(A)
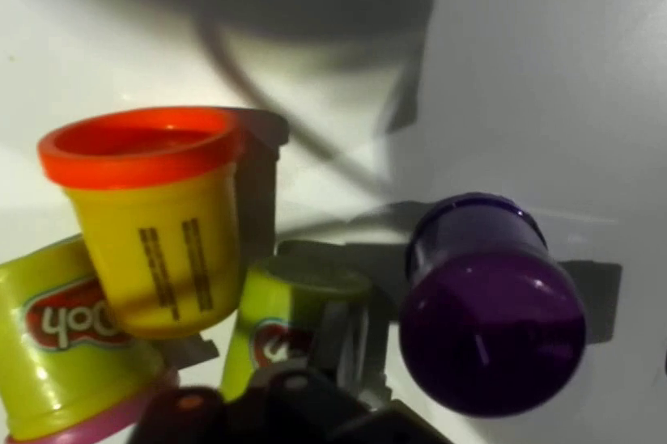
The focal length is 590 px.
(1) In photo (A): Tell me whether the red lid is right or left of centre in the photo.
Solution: left
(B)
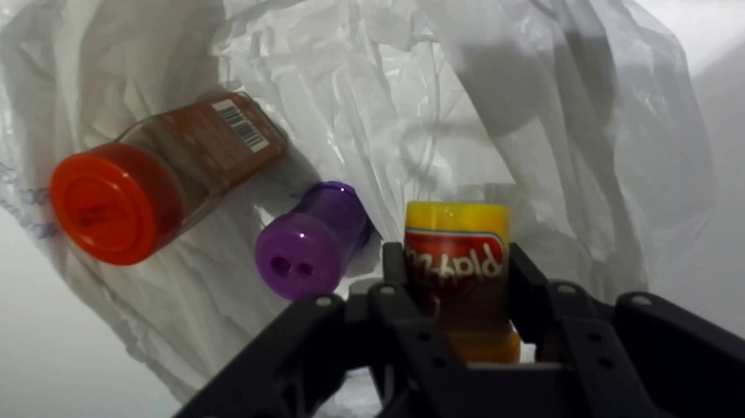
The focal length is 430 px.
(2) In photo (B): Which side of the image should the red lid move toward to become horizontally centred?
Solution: right
